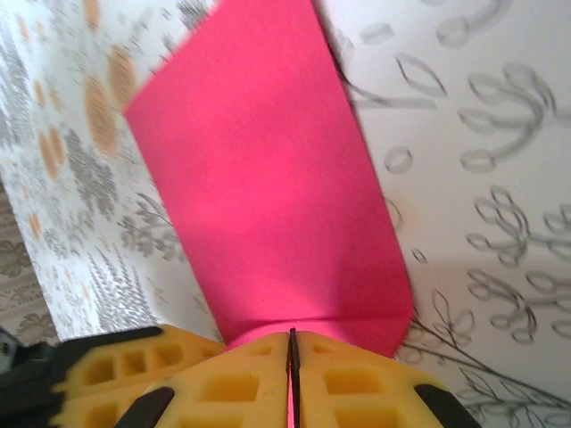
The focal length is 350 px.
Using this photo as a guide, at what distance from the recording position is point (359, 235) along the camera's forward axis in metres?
0.09

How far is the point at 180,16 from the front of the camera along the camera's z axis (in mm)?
114

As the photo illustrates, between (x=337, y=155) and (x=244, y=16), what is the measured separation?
0.153 feet

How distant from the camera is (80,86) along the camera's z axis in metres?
0.20

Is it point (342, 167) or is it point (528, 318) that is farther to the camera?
point (342, 167)

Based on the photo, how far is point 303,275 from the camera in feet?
0.35

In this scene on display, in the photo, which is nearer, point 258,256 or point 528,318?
point 528,318

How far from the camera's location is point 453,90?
0.209 ft

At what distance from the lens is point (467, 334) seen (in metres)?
0.07

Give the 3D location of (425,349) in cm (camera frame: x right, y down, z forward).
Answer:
(3.3, 3.3, 8.3)

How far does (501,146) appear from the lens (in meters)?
0.06

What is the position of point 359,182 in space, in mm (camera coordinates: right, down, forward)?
(17, -7, 83)

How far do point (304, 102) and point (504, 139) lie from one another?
46mm

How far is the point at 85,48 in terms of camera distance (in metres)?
0.18

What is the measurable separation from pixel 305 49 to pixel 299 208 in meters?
0.04

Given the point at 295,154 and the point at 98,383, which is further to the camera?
the point at 98,383

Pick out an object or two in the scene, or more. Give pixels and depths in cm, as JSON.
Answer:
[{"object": "paper", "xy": [268, 178], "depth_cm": 10.6}]

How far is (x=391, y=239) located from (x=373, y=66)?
0.04m
